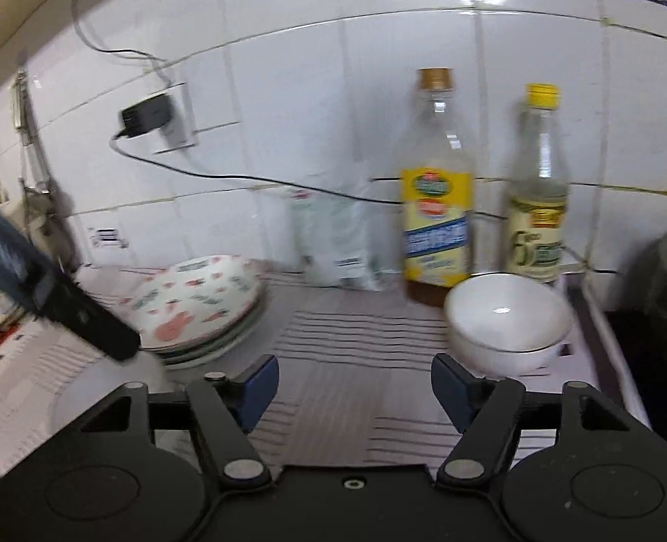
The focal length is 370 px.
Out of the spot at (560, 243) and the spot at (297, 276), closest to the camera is the spot at (560, 243).
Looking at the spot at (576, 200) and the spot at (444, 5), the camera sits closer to the spot at (444, 5).
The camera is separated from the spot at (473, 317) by 334 mm.
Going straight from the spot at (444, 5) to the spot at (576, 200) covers 265 mm.
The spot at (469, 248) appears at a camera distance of 364 mm.
